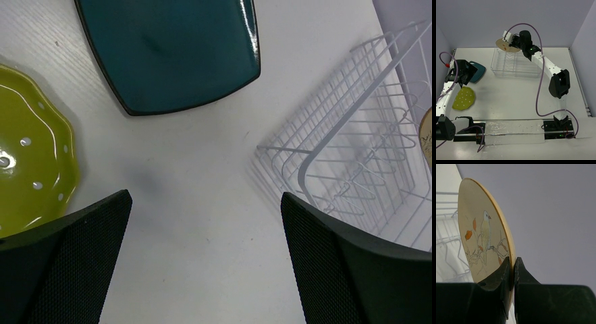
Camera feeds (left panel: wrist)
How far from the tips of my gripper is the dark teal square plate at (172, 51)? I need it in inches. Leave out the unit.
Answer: 7.3
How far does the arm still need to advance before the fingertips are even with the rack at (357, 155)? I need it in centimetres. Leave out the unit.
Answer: 24.1
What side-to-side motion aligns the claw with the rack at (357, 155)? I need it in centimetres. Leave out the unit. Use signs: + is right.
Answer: 26.6
